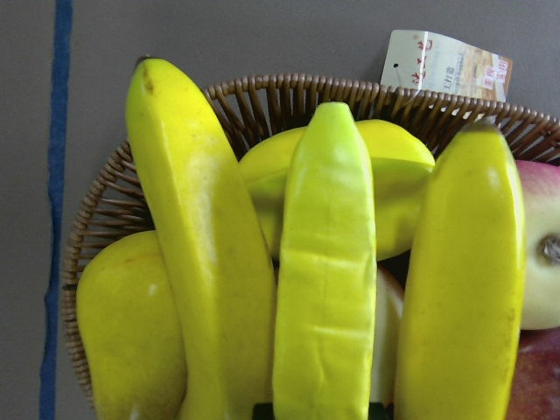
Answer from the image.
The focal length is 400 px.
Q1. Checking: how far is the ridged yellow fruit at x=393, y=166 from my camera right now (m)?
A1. Approx. 0.168 meters.

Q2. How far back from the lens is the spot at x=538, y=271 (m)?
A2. Approx. 0.164 meters.

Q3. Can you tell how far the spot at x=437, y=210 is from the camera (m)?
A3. Approx. 0.146 meters.

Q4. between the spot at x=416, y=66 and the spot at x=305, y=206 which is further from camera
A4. The spot at x=416, y=66.

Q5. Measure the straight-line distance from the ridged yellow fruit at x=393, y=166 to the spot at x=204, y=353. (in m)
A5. Approx. 0.105 meters.

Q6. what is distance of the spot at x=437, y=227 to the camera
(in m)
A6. Approx. 0.145 meters.

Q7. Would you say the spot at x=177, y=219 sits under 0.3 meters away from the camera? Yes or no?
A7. Yes.

